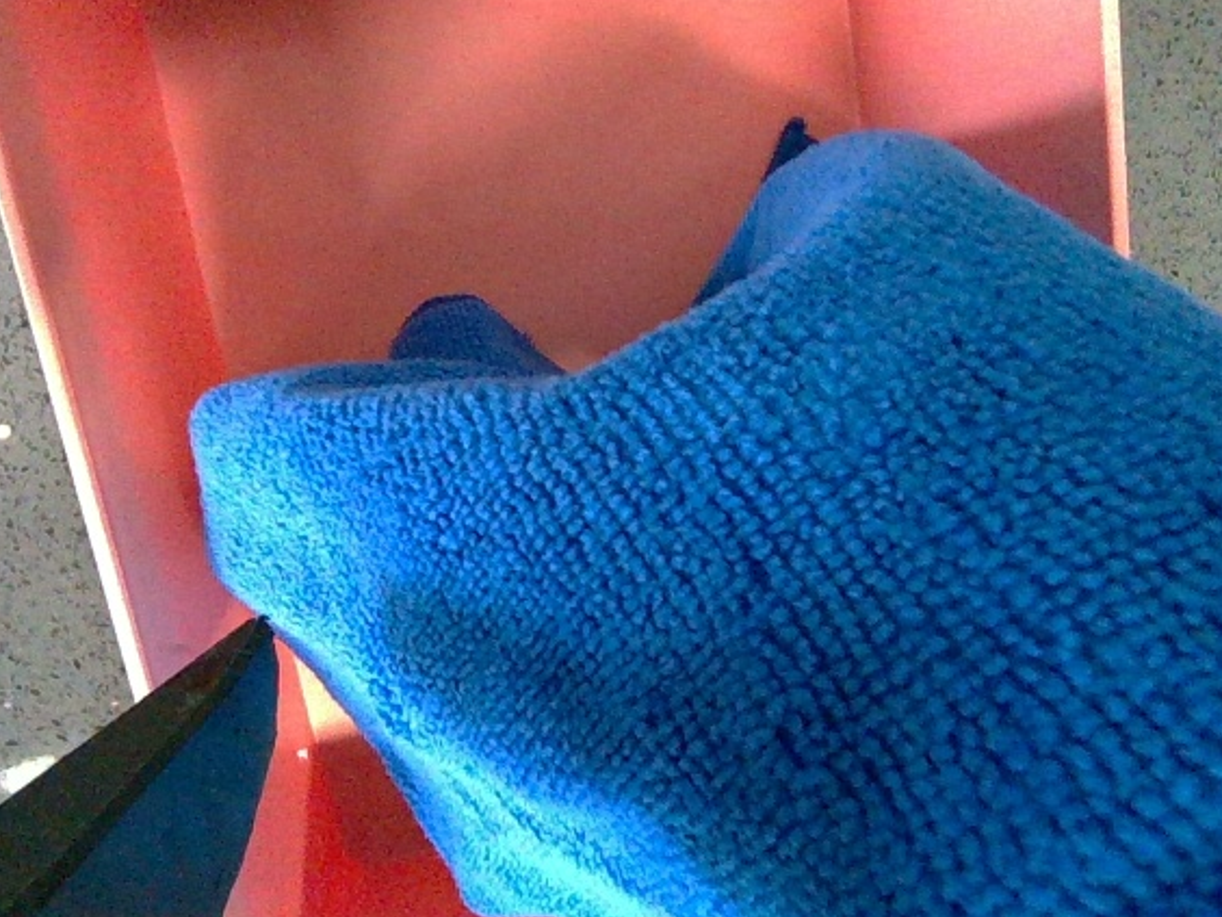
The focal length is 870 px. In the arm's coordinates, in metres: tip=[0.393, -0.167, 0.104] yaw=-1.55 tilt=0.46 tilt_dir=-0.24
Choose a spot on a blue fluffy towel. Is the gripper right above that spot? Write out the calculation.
Blue fluffy towel: at (813, 573)
Spot straight below the gripper: (618, 648)
Gap right in the image ≈ 0.009 m
Gap up in the image ≈ 0.016 m
Image right, in the arm's axes = (cos(yaw), sin(yaw)) = (cos(-1.55), sin(-1.55)) = (0.021, -1.000)
Image up, in the arm's axes = (-sin(yaw), cos(yaw)) = (1.000, 0.021)
Move = gap right * image right + gap up * image up = 0.009 * (0.021, -1.000) + 0.016 * (1.000, 0.021) = (0.016, -0.009) m
Target = tip + move = (0.393, -0.167) + (0.016, -0.009) = (0.409, -0.176) m
Distance to move = sqrt(0.016^2 + (-0.009)^2) = 0.018 m
Lined up (within 0.02 m)? 0.018 < 0.02, so yes
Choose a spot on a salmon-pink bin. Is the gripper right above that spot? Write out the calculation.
Salmon-pink bin: at (505, 139)
Spot straight below the gripper: (618, 648)
Gap right in the image ≈ -0.001 m
Gap up in the image ≈ 0.103 m
Image right, in the arm's axes = (cos(yaw), sin(yaw)) = (cos(-1.55), sin(-1.55)) = (0.021, -1.000)
Image up, in the arm's axes = (-sin(yaw), cos(yaw)) = (1.000, 0.021)
Move = gap right * image right + gap up * image up = -0.001 * (0.021, -1.000) + 0.103 * (1.000, 0.021) = (0.103, 0.003) m
Target = tip + move = (0.393, -0.167) + (0.103, 0.003) = (0.496, -0.164) m
Distance to move = sqrt(0.103^2 + 0.003^2) = 0.103 m
Lined up (within 0.02 m)? 0.103 >= 0.02, so no
